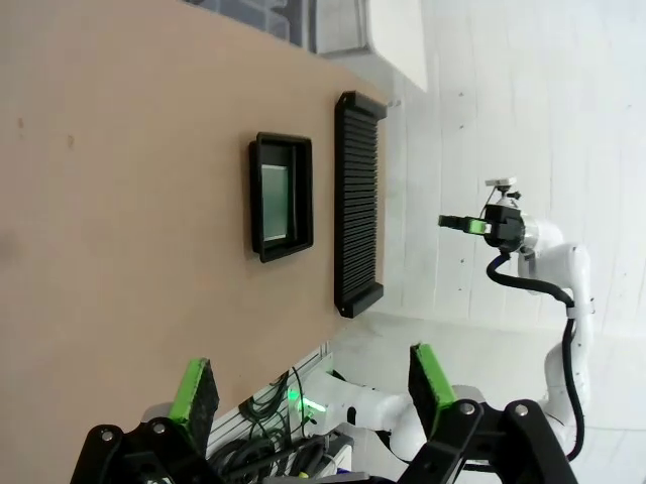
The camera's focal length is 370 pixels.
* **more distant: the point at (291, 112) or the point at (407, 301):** point at (407, 301)
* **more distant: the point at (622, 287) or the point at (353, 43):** point at (353, 43)
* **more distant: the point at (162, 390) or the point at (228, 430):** point at (228, 430)
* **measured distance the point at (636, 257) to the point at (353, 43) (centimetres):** 201
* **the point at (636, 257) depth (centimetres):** 133
